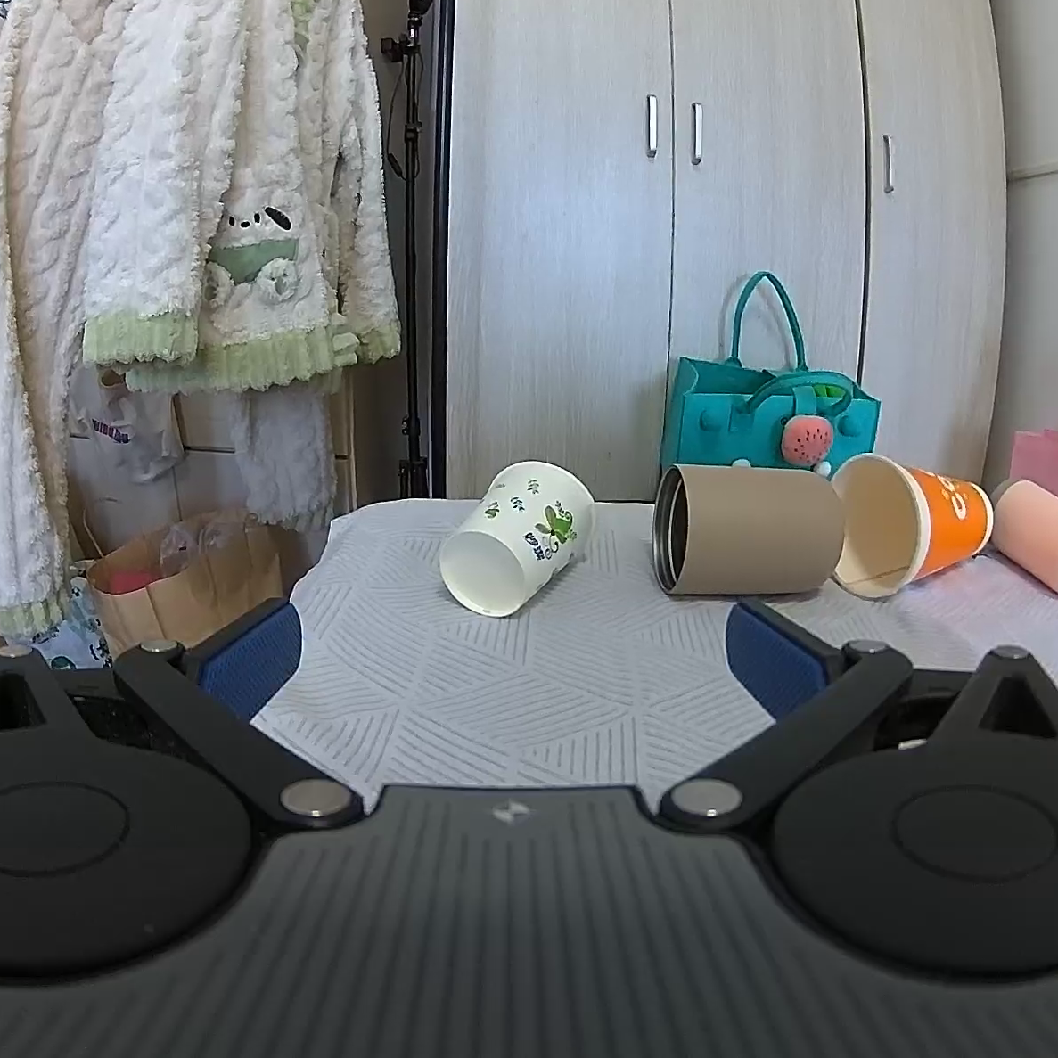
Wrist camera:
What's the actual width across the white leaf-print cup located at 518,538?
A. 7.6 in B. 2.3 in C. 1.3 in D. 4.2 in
B
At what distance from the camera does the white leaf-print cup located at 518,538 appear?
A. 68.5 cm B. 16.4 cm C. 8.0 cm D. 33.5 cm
D
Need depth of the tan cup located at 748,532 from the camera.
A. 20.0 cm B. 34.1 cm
B
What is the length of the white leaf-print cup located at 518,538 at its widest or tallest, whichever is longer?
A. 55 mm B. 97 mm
B
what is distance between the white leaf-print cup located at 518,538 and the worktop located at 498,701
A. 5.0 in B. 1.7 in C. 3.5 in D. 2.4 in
C
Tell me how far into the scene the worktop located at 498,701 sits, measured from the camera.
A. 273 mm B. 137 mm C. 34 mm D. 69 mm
A
